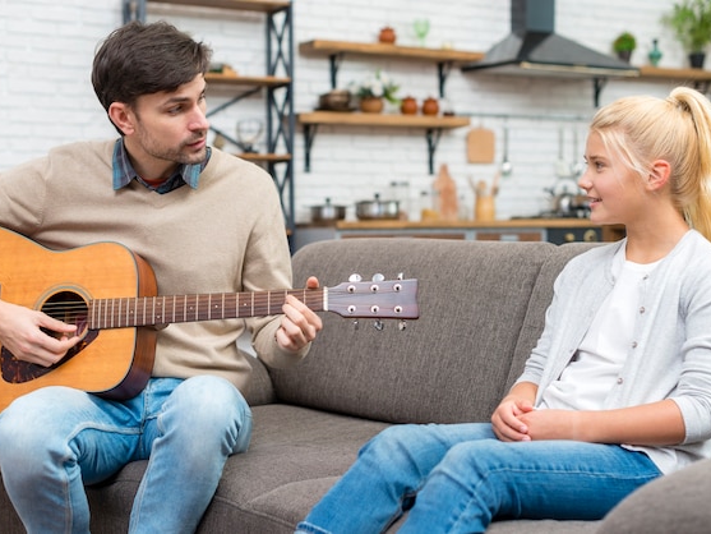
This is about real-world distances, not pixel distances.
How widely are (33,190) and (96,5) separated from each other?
3866 mm

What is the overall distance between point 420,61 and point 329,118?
924mm

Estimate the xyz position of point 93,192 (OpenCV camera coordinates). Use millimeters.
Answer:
(-576, -164, 2352)

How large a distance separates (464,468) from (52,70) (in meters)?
4.82

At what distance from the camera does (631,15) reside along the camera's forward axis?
754cm

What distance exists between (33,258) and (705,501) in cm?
168

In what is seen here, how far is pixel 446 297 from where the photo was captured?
2.43 m

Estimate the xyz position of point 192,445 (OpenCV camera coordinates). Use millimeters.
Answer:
(-298, 325, 1952)

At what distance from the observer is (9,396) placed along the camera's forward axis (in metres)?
2.23

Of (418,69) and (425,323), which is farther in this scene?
(418,69)

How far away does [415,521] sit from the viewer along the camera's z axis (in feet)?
5.05

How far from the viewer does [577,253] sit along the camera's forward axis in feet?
7.29

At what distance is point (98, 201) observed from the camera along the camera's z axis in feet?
7.70

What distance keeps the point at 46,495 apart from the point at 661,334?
1157 mm

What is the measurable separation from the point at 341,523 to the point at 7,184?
3.93ft

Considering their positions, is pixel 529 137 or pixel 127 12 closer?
pixel 127 12

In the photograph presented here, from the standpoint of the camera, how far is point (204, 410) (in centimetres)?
198

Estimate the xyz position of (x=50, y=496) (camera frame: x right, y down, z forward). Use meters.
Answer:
(-0.57, 0.43, 2.01)

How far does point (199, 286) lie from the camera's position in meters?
2.25

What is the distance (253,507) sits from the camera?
1.91 meters

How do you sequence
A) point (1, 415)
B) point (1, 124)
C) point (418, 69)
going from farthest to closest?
point (418, 69) > point (1, 124) > point (1, 415)

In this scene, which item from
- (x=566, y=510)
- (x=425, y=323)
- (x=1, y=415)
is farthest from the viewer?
(x=425, y=323)
